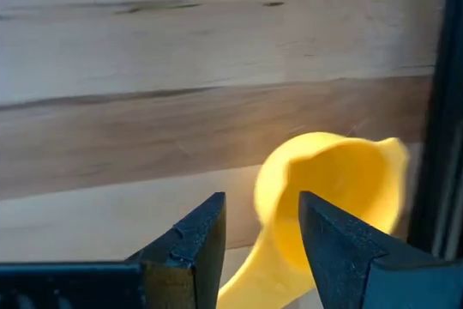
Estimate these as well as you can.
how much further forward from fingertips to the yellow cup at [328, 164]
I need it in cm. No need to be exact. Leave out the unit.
5

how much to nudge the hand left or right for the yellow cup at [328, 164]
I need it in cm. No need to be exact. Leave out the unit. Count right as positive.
4

